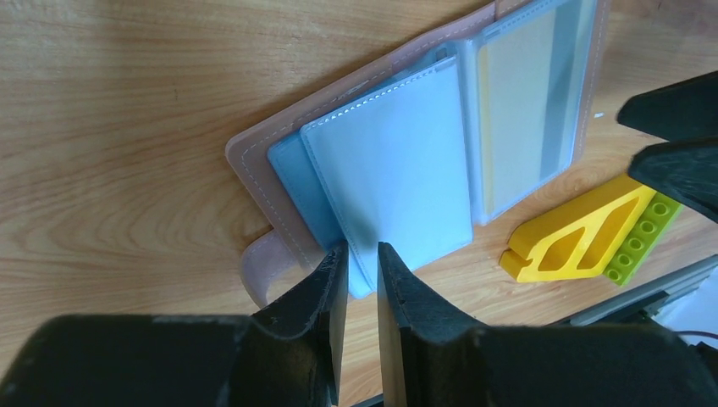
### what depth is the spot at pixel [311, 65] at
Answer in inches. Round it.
~4 in.

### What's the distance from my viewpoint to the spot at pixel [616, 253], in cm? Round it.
~29 cm.

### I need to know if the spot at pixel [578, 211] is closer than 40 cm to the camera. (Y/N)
Y.

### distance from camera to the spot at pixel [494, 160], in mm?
~158 mm.

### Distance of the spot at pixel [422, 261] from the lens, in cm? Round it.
~17 cm.

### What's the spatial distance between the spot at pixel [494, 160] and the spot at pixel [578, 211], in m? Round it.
~0.11 m.

